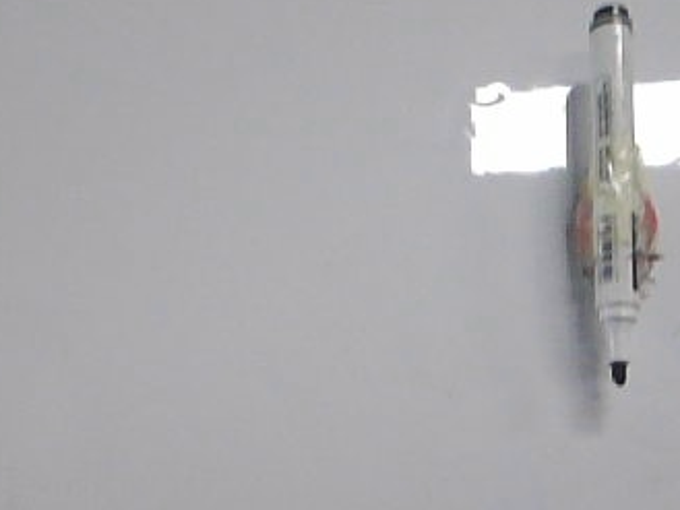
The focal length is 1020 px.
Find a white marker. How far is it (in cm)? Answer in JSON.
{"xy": [616, 186], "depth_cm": 34.6}
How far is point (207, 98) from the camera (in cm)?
37.9
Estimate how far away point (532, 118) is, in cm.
38.3
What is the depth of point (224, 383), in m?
0.344
